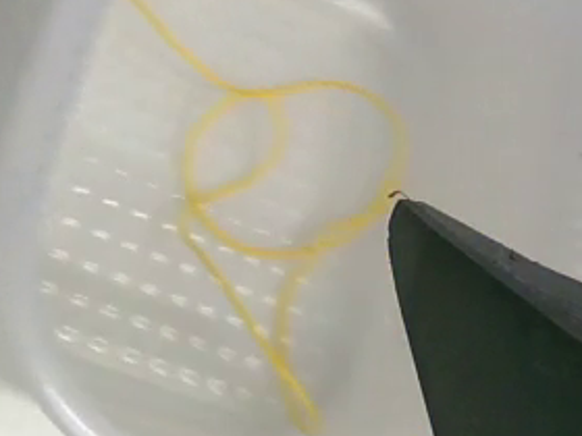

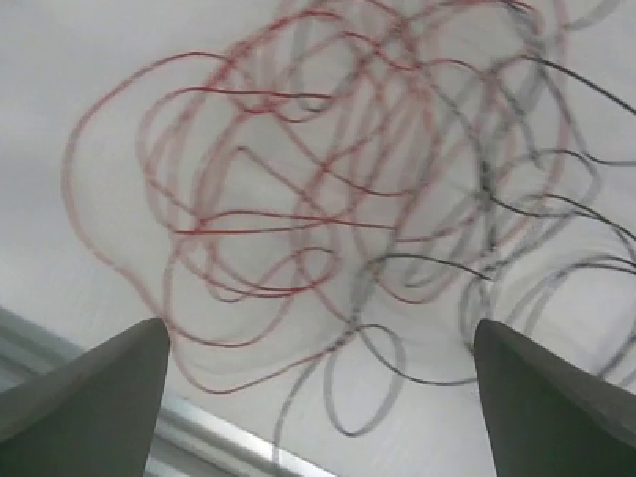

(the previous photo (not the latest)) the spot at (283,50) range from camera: 51 cm
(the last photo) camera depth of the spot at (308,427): 35 cm
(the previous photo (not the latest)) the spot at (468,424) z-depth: 12 cm
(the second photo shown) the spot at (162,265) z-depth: 35 cm
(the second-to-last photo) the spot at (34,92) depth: 27 cm
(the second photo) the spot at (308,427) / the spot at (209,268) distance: 11 cm
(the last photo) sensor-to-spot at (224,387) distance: 35 cm
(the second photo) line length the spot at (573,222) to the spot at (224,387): 22 cm
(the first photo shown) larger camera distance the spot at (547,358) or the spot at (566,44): the spot at (566,44)
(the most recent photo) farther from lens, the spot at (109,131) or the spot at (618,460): the spot at (109,131)
